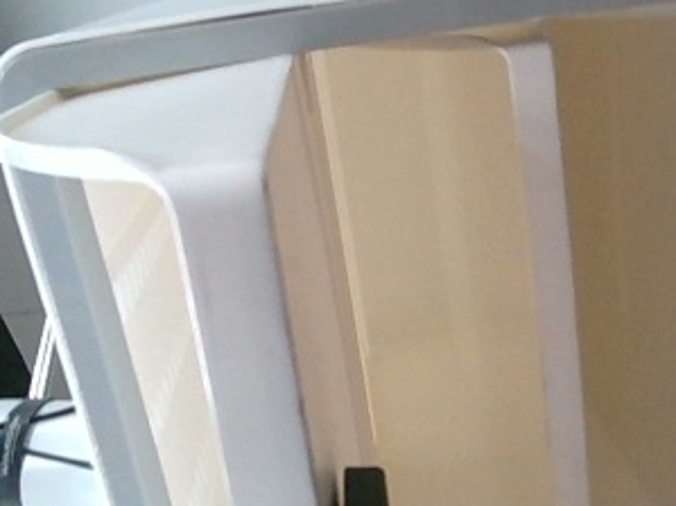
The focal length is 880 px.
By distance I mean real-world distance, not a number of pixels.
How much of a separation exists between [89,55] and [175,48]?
18 mm

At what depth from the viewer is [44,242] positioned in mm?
222

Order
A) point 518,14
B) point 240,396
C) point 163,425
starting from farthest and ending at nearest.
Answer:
point 163,425
point 518,14
point 240,396

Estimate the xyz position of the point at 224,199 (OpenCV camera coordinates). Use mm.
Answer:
(-14, -6, 107)

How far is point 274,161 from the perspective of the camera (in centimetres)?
11.7

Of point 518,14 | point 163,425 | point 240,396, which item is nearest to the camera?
point 240,396

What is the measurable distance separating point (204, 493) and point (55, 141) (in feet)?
0.574

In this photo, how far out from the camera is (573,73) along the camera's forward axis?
30.5cm

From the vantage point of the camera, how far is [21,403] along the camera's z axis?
0.805m

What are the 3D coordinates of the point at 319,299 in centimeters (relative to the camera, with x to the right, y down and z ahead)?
(-0.3, 0.8, 14.8)

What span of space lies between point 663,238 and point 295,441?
0.750 ft

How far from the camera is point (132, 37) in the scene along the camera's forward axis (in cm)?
18.8

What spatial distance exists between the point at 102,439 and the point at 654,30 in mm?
206

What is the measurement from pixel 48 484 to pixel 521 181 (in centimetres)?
61.9

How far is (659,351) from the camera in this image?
1.084ft

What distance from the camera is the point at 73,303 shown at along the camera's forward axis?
0.761ft

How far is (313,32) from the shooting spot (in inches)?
7.60

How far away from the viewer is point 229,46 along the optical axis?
0.190 m

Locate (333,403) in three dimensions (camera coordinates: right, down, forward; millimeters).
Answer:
(-1, 26, 154)

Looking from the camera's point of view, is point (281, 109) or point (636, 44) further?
point (636, 44)

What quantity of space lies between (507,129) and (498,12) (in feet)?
0.189
